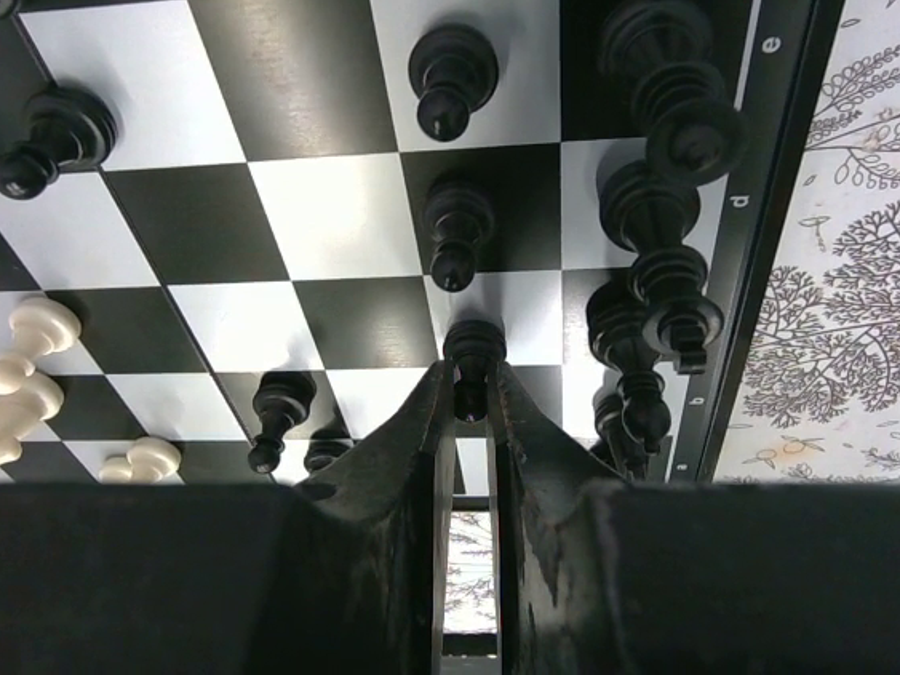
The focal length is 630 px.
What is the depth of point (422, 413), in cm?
10.9
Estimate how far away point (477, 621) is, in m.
0.319
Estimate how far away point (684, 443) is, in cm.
18.3
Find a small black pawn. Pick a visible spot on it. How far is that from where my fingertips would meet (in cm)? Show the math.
Where the fingertips would meet: at (467, 379), depth ~ 14.9 cm
Small black pawn: at (72, 130), depth ~ 11.5 cm
Ahead = object depth - fingertip depth = 11.5 - 14.9 = -3.4 cm
Right of the fingertips ~ -7.3 cm
Down from the fingertips ~ -5.1 cm
Distance = sqrt(ahead**2 + right**2 + down**2) = sqrt((-3.4)**2 + (-7.3)**2 + (-5.1)**2) = 9.5 cm
